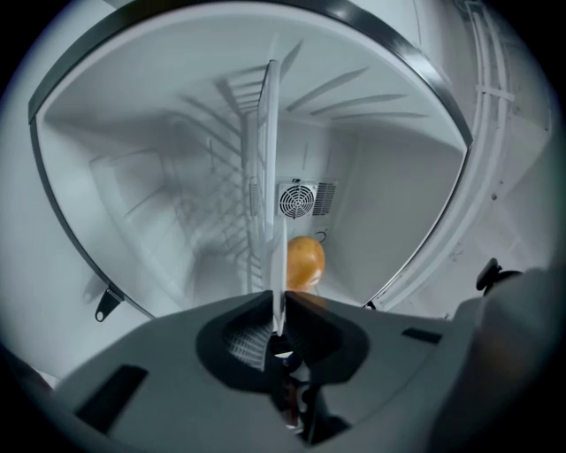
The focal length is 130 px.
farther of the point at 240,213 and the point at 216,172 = point at 240,213
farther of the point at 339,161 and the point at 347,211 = point at 347,211
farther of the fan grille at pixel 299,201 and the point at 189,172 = fan grille at pixel 299,201
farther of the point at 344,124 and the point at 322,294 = point at 322,294
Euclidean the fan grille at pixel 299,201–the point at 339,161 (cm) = 12.8
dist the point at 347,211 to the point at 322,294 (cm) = 22.1
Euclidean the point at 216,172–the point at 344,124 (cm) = 26.1
